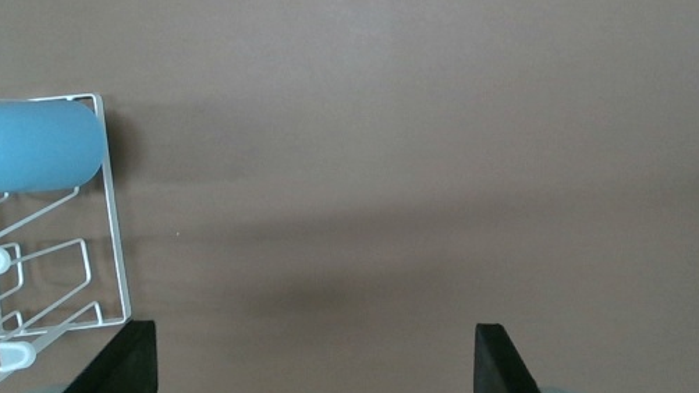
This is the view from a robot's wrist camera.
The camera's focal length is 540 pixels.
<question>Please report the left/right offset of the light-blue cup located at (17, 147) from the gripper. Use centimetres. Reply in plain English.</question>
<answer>Close to 23.9 cm left.</answer>
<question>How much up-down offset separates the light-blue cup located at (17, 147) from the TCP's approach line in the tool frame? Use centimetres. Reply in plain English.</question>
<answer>Just 2.8 cm up.</answer>
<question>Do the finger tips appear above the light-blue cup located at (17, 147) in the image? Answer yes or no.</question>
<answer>No.</answer>
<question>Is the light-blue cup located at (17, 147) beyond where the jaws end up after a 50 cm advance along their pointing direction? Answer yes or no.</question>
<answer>No</answer>
